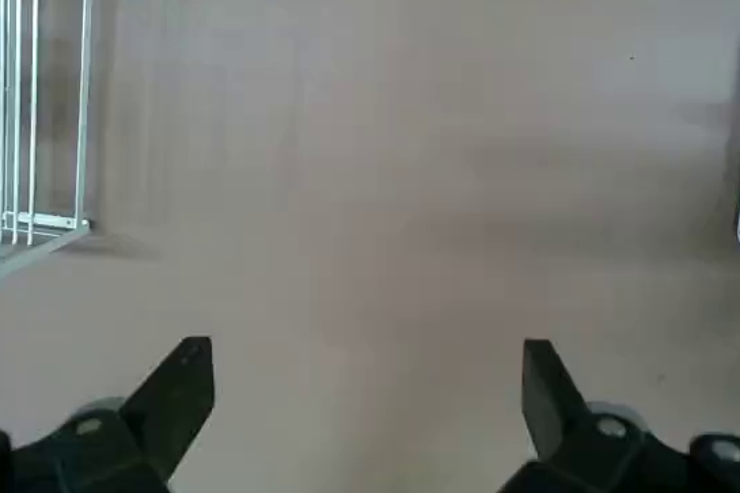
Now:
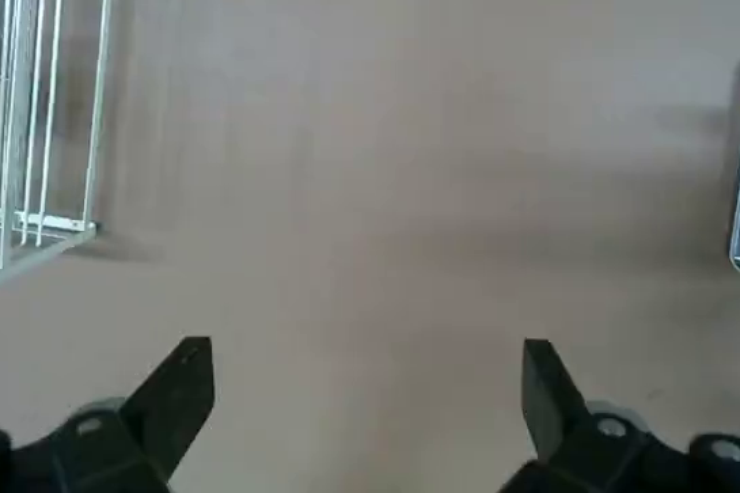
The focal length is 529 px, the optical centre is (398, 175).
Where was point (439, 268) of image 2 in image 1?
[435, 257]
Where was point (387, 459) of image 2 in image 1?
[390, 452]
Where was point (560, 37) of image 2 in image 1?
[552, 14]
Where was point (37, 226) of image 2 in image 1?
[27, 225]
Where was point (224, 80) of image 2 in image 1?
[209, 73]
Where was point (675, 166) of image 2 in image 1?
[678, 144]
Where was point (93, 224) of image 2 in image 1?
[86, 222]
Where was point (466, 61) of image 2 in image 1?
[456, 44]
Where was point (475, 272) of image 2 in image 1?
[473, 260]
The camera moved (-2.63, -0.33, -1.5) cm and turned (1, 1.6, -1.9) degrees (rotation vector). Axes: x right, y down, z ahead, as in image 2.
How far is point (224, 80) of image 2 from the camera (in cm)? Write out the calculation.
In image 1: (209, 73)
Lens distortion: small
With the camera's turn undone = (209, 73) rotated by (-1, -1.6, 1.9) degrees = (196, 75)
Parallax in x = 196 - 224 = -28 px
Pixels from centre = 196 - 398 = -202 px
Depth = (focal length * move right - pixels from centre * move ahead) / parallax = (529 * (-2.63) - (-202) * (-1.5)) / (-28) = (-1391.27 - 303) / (-28) = -1694.27 / (-28) = 60.5 cm
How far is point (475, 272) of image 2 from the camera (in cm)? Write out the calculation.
In image 1: (473, 260)
Lens distortion: small
With the camera's turn undone = (473, 260) rotated by (-1, -1.6, 1.9) degrees = (455, 271)
Parallax in x = 455 - 475 = -20 px
Pixels from centre = 455 - 398 = 57 px
Depth = (focal length * move right - pixels from centre * move ahead) / parallax = (529 * (-2.63) - 57 * (-1.5)) / (-20) = (-1391.27 - (-85.5)) / (-20) = -1305.77 / (-20) = 65.3 cm
